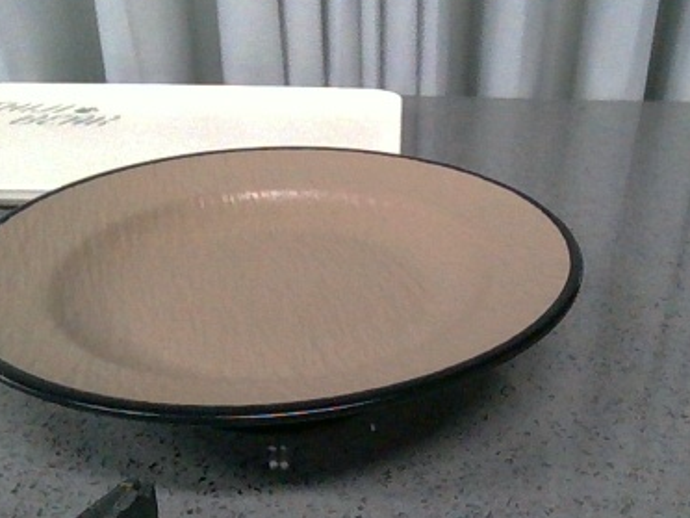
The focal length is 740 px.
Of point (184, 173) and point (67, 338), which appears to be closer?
point (67, 338)

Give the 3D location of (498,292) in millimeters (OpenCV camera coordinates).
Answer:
(55, 12, 262)

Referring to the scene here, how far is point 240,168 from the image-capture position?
363 millimetres

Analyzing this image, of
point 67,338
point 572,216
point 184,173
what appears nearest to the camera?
point 67,338

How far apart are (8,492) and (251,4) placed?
56.4cm

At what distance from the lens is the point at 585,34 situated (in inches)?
28.05

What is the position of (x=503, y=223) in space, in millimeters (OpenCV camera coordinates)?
(66, -14, 306)

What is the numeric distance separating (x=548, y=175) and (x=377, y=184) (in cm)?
20.0

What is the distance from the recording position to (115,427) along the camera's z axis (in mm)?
254

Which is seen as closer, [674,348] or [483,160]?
[674,348]

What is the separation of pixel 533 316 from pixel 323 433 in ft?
0.266

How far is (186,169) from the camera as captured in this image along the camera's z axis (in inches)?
14.03

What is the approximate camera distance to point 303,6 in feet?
2.300

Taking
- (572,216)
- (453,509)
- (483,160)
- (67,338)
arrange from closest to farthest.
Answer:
(453,509) → (67,338) → (572,216) → (483,160)

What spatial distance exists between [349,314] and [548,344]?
0.085 meters

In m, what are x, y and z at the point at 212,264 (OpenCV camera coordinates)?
(-0.057, 0.003, 0.324)

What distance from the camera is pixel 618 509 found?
0.214 meters

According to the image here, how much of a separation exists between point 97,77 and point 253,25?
179 mm

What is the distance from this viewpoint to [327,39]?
716 millimetres

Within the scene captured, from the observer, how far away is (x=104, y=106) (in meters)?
0.668

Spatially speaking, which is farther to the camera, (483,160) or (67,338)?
(483,160)

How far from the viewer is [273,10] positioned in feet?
2.327

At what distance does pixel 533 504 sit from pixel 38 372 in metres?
0.149
